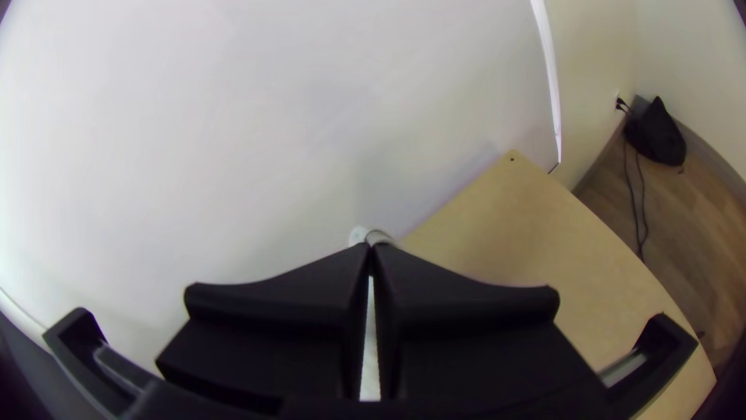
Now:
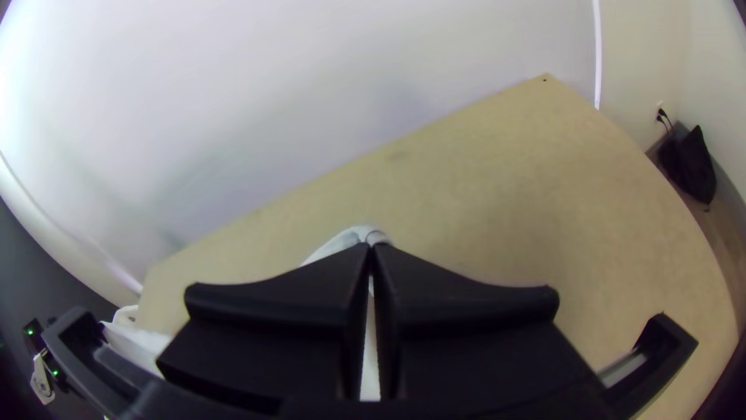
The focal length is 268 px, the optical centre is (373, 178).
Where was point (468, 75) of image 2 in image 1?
[439, 162]
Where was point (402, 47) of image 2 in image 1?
[377, 161]
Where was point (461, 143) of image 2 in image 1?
[448, 247]
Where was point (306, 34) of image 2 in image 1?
[285, 176]
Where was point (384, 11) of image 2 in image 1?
[354, 136]
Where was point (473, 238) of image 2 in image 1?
hidden
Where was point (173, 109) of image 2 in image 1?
[174, 256]
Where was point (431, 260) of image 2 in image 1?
hidden
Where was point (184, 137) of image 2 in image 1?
[192, 275]
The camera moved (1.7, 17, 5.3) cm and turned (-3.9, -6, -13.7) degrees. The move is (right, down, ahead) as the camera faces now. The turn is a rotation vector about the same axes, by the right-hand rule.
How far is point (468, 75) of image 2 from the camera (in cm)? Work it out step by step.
Match in image 1: (439, 162)
Lens distortion: too large to triangulate
Depth by eye ≈ 46.4 cm
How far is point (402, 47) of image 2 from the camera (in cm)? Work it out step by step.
Match in image 1: (377, 161)
Lens distortion: too large to triangulate
Depth by eye ≈ 41.4 cm
